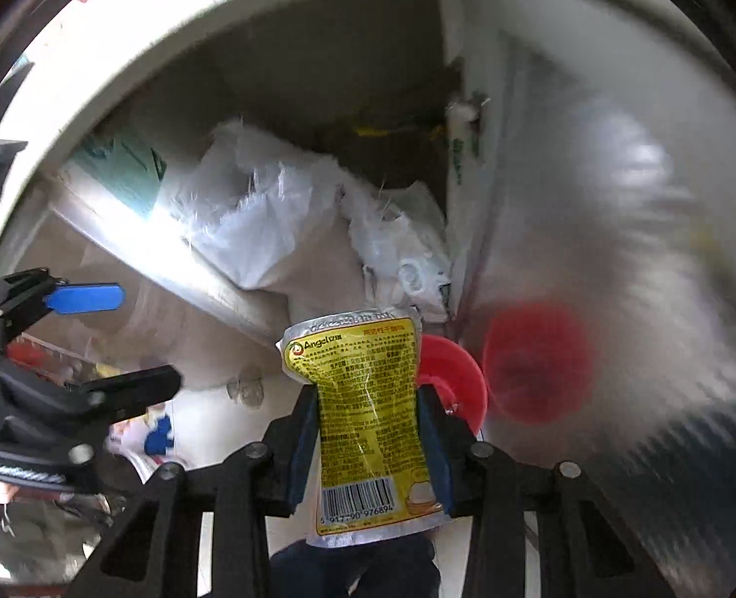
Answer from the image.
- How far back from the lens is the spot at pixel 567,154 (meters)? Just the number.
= 0.108
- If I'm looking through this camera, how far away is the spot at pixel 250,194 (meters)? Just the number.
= 0.311
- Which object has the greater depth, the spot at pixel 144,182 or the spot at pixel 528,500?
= spot at pixel 144,182
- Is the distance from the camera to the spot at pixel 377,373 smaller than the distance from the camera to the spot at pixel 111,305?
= yes
